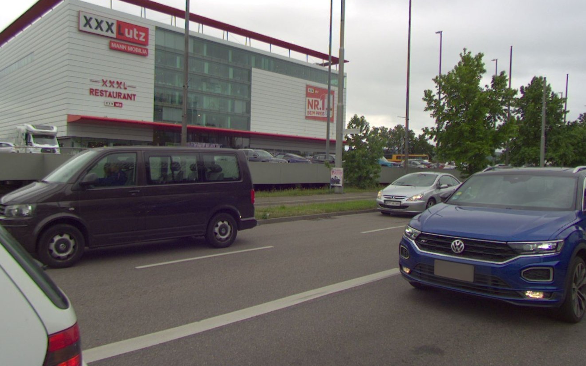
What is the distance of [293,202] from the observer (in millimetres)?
16713

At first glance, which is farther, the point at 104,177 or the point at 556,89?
the point at 556,89

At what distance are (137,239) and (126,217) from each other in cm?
43

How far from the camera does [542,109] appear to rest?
4624 centimetres

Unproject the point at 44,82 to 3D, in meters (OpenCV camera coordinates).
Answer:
(-43.70, -16.97, 73.05)

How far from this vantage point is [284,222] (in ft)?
41.0

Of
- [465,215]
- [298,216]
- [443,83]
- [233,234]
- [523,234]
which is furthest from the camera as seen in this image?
[443,83]

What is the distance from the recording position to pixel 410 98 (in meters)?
27.7

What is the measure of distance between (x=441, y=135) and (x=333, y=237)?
2939cm

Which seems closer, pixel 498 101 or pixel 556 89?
pixel 498 101

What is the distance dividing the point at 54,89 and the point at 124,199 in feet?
242

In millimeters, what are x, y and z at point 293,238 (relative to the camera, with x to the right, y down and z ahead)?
(-5, 1168, 9846)

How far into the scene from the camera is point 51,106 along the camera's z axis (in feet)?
232

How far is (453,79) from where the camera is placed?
35.4 meters

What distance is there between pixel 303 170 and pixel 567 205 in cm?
2318

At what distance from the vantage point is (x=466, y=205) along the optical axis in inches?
226

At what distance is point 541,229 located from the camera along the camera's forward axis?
15.2 feet

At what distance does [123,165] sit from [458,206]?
18.3 feet

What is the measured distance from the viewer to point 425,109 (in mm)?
36421

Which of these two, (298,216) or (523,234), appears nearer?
(523,234)

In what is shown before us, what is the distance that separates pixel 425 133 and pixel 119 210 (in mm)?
32998

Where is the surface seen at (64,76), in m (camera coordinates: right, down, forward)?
(-36.42, -16.33, 66.51)

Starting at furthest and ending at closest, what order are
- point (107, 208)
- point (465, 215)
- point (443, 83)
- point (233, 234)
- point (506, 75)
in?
1. point (443, 83)
2. point (506, 75)
3. point (233, 234)
4. point (107, 208)
5. point (465, 215)
